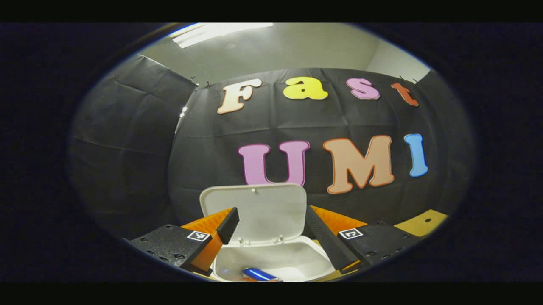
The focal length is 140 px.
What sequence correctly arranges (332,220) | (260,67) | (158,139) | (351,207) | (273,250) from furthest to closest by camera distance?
(260,67) → (158,139) → (351,207) → (273,250) → (332,220)

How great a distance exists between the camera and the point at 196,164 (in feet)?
2.112

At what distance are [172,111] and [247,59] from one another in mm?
1306

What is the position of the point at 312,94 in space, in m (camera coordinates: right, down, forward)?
(0.215, -0.351, 0.608)

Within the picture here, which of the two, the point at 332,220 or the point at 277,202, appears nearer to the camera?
the point at 332,220

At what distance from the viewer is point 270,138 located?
58.8 cm

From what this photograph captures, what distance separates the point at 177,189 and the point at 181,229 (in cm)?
75.7

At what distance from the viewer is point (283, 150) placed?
0.565 metres

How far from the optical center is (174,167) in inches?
25.23

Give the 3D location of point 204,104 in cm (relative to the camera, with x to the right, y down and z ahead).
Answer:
(-44.7, -37.1, 75.7)

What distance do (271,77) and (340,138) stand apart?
1.990ft

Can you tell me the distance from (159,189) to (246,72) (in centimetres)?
159.4

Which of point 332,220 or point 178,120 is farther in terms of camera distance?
point 178,120

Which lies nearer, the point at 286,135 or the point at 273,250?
the point at 273,250

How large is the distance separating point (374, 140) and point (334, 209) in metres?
0.387

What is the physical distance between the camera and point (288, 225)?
0.234m

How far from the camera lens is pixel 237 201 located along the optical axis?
214 mm

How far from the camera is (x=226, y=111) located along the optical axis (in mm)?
692

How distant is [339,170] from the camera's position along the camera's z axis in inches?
19.55

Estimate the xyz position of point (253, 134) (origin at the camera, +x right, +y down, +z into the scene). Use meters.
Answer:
(-0.081, -0.102, 0.612)

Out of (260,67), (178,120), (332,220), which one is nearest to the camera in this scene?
(332,220)

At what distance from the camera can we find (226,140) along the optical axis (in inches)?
25.20

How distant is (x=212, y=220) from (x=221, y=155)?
56.8 centimetres
